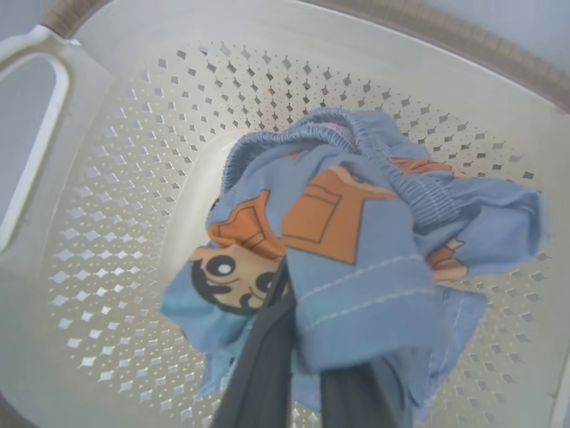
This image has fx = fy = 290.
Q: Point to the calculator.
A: I can't answer that: there isn't a calculator in the photo.
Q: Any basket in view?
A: yes
